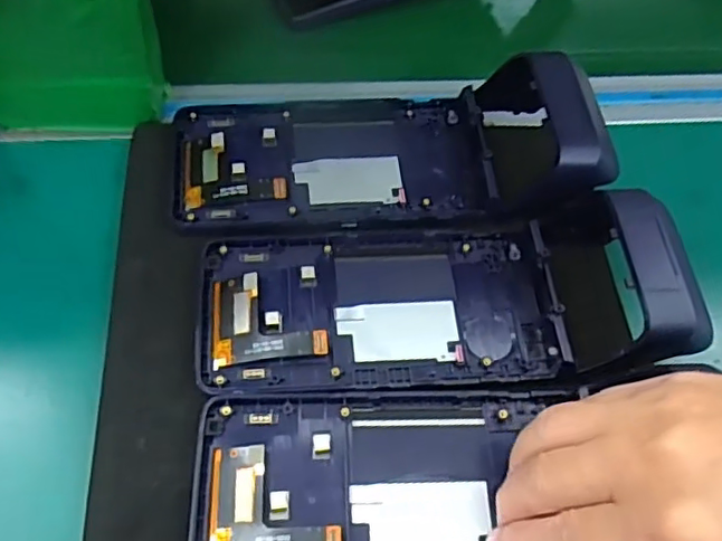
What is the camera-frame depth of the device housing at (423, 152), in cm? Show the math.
Edges: (173, 197), (607, 127)
Actual size across the view ≈ 22.5 cm
Apparent size = √((607 - 173)² + (197 - 127)²) = 440 px
Focal length ≈ 670 px
Depth = focal length · actual size / apparent size = 670 · 22.5 / 440 = 34.3 cm
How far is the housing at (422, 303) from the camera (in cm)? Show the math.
Edges: (198, 336), (694, 271)
Actual size across the view ≈ 22.4 cm
Apparent size = √((694 - 198)² + (336 - 271)²) = 500 px
Depth = focal length · actual size / apparent size = 670 · 22.4 / 500 = 30.0 cm
